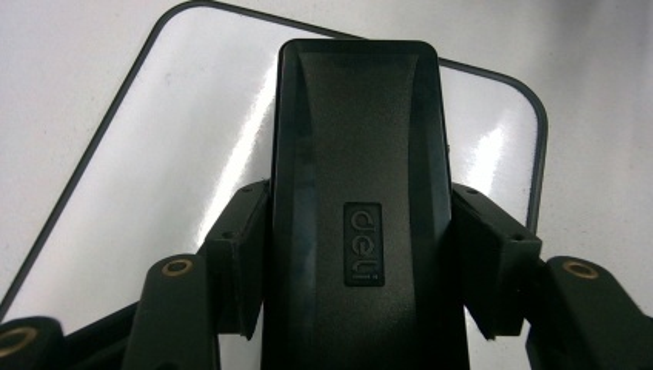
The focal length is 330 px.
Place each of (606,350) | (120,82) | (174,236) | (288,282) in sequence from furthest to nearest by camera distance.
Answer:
(120,82) > (174,236) > (288,282) > (606,350)

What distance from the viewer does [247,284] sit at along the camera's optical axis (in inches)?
2.62

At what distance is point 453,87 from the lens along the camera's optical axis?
0.130 m

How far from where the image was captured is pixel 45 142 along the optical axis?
13.0 centimetres

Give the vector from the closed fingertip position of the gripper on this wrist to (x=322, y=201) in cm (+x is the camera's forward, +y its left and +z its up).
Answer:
(-3.4, 1.1, 0.3)

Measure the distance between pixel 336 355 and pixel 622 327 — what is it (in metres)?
0.047

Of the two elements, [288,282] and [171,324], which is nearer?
[171,324]

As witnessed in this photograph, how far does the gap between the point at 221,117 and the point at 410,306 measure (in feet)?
0.316

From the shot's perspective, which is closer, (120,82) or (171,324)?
(171,324)

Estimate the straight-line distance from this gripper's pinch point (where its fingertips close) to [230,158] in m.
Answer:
0.050

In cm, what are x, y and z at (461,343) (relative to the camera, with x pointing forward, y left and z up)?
(7.0, -2.9, -3.4)

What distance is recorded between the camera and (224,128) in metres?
0.127

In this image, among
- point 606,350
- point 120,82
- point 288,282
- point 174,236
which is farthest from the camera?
point 120,82

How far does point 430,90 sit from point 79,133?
0.133 meters

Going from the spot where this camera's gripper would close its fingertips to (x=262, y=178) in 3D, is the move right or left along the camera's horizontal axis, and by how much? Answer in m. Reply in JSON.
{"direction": "left", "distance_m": 0.033}

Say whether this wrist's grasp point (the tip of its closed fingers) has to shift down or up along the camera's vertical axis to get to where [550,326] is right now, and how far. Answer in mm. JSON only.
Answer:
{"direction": "down", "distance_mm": 17}

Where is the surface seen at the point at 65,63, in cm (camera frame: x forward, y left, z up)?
(14.1, 11.1, 5.1)

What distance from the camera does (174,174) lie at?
0.401ft

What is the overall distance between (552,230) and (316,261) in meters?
0.092

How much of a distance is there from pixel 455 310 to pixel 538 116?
93mm

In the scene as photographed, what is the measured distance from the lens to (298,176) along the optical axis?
80 millimetres

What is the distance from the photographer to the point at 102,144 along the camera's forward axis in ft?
0.416

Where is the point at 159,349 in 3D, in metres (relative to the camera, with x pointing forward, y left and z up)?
(0.044, 0.022, -0.022)

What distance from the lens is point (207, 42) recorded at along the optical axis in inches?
5.45

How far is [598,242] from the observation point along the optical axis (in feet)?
0.376

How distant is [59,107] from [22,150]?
0.85 inches
